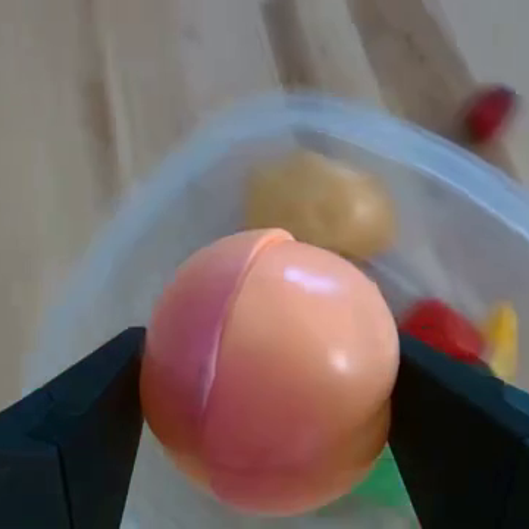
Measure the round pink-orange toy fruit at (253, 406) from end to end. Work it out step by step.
Actual size ≈ 4.8 cm
Endpoints: (211, 491), (330, 253)
Size in pixels = √((330 − 211)² + (491 − 253)²) = 266 px
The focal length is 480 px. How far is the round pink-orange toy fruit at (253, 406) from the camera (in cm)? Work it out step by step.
Distance from the camera = focal length × actual size ÷ size in pixels = 480 × 4.8 ÷ 266 = 8.7 cm
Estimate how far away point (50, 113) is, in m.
0.248
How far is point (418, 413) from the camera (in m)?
0.086
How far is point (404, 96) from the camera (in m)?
0.224
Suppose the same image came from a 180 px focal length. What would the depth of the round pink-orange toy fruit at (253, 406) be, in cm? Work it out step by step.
Distance from the camera = focal length × actual size ÷ size in pixels = 180 × 4.8 ÷ 266 = 3.2 cm
